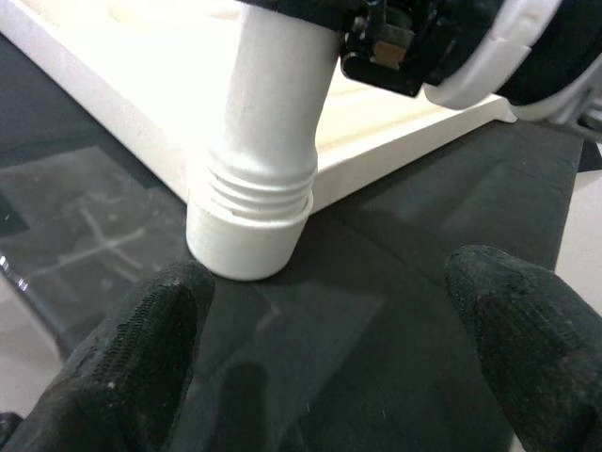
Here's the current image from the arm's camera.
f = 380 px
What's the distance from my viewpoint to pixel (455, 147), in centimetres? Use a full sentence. Seen from the camera, pixel (455, 147) lies at a depth of 39.2 centimetres.
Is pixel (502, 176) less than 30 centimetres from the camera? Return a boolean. false
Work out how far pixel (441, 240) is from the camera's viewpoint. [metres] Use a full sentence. Pixel (441, 240) lies at roughly 0.254 metres from the camera.
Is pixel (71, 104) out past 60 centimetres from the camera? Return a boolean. false
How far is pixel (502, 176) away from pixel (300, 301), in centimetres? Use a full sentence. Between pixel (502, 176) and pixel (300, 301), the distance is 28.7 centimetres.
